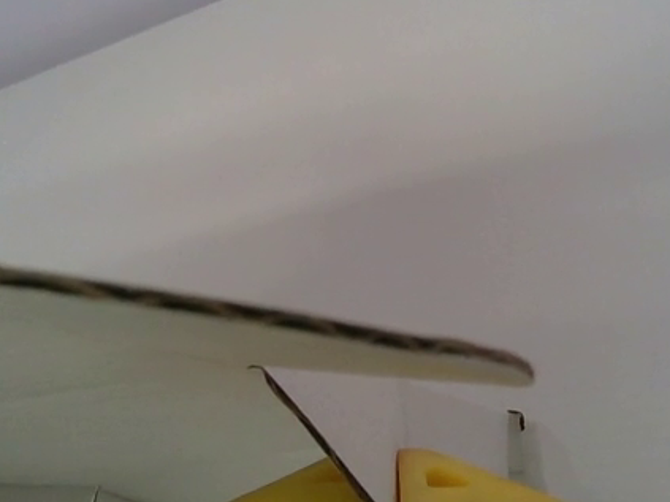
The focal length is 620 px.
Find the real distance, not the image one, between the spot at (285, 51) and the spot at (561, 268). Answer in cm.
23.4 centimetres

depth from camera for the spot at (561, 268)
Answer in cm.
22.4 centimetres

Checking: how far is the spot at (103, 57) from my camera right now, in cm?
49.1 centimetres

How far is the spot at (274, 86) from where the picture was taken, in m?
0.367 metres

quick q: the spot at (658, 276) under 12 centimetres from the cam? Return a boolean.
false

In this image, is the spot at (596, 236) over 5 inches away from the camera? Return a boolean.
true

